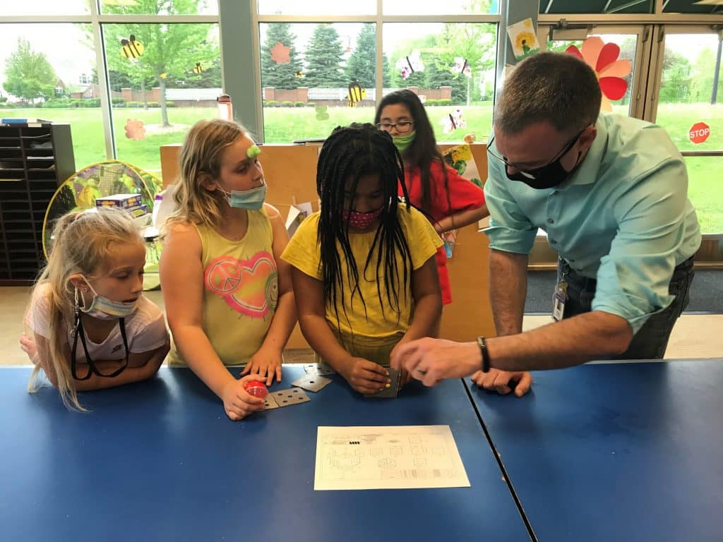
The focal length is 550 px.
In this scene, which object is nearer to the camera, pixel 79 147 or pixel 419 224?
pixel 419 224

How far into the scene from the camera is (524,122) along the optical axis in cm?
114

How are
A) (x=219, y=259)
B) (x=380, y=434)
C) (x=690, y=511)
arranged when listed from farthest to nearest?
(x=219, y=259)
(x=380, y=434)
(x=690, y=511)

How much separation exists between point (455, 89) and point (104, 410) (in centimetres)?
413

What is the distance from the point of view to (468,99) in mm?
4664

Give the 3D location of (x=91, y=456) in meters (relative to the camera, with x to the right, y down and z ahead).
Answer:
(-0.51, 0.35, 1.04)

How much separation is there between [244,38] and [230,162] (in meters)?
3.32

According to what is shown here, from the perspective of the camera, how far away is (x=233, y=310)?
1471 millimetres

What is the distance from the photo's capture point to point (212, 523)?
0.86 meters

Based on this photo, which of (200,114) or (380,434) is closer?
(380,434)

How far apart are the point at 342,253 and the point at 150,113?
3.85 metres

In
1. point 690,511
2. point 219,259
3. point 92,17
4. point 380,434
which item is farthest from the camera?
point 92,17

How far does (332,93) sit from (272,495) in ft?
13.7

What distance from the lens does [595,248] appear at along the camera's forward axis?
142cm

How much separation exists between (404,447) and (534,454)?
0.24m

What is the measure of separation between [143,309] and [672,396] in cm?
128

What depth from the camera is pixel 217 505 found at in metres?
0.89

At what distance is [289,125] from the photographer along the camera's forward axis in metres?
4.69

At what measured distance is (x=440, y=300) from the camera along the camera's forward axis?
1482mm

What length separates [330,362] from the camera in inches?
53.5

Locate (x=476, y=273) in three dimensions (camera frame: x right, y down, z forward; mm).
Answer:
(613, 13, 2908)

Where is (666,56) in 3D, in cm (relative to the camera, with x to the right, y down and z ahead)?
(258, -181, 464)

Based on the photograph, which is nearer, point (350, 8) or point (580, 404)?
point (580, 404)
